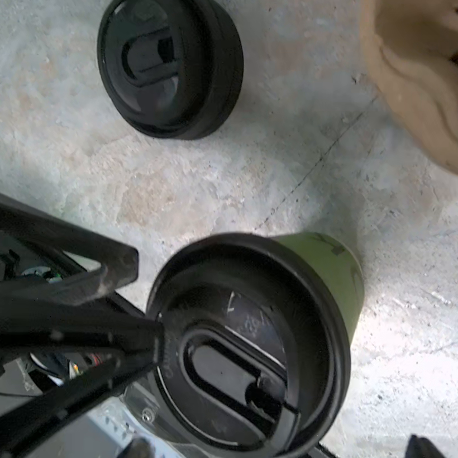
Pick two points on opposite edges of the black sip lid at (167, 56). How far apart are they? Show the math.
Real size ≈ 9.1 cm
Edge pixels: (98, 56), (242, 56)
Apparent size = 242 - 98 = 144 px
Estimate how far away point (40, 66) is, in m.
0.321
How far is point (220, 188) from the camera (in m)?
0.269
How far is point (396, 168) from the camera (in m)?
0.219
